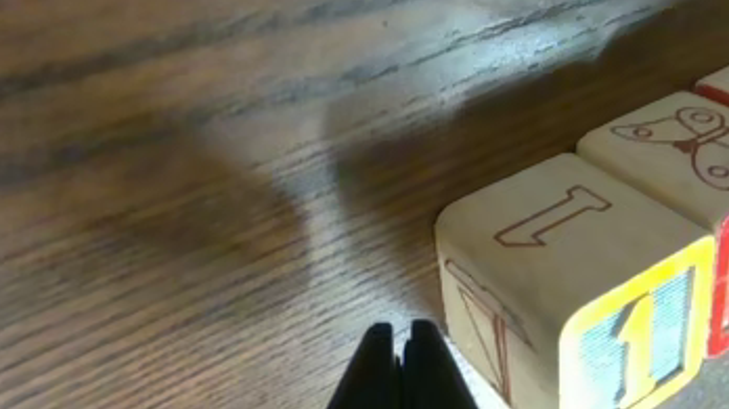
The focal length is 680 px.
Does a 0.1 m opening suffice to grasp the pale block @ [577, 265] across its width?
Yes.
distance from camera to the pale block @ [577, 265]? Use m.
Somewhere near 0.095 m.
